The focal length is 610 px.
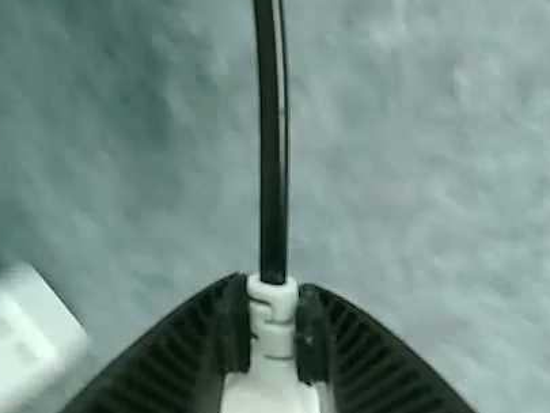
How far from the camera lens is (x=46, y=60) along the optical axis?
20.7cm

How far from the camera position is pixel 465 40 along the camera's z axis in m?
0.19

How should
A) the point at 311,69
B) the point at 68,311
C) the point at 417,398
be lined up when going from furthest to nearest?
the point at 68,311 → the point at 311,69 → the point at 417,398

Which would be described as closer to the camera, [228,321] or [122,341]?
[228,321]

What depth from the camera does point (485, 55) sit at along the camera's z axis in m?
0.19

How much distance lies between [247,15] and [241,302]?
4.39 inches

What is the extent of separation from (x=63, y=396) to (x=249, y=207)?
0.09 meters

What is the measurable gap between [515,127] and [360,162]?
0.05 meters

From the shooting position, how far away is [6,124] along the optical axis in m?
0.21

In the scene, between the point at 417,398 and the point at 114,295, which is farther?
the point at 114,295

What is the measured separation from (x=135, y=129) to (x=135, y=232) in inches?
1.37

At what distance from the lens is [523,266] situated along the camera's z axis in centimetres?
19.8

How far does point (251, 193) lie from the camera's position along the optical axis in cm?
20.5

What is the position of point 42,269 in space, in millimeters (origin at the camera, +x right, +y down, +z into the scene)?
(-79, 21, 218)

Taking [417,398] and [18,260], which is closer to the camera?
[417,398]

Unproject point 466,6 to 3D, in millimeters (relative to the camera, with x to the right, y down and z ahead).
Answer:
(60, -63, 188)

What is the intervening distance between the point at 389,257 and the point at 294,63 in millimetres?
71

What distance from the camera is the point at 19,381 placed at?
8.05 inches

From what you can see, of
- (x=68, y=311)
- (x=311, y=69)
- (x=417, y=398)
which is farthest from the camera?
(x=68, y=311)

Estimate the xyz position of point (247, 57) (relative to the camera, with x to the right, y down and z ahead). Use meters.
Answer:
(-0.009, -0.048, 0.198)

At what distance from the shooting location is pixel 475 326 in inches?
7.97

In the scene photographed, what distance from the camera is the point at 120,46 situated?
7.98 inches
